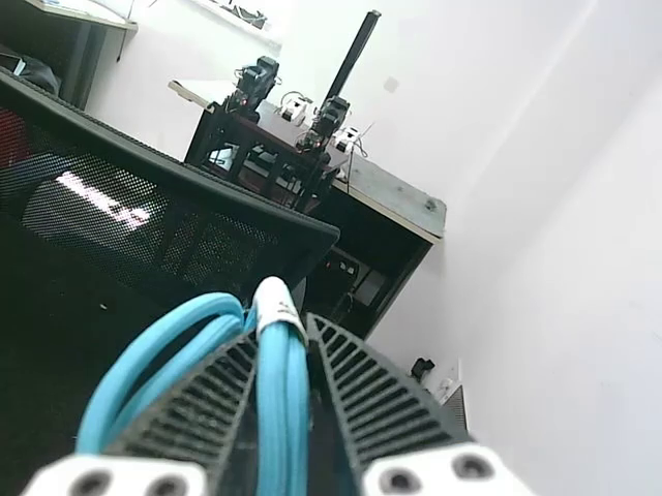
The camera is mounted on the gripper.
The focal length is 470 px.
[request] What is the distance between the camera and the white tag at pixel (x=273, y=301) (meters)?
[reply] ~0.123 m
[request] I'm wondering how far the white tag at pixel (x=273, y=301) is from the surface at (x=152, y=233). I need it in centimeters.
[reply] ~50.6 cm
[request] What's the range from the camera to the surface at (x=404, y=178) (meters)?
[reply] ~2.143 m
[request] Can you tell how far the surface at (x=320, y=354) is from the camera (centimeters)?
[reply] ~10.8 cm
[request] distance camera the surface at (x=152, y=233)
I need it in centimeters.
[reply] ~58.7 cm
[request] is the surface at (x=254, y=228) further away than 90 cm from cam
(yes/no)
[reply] No
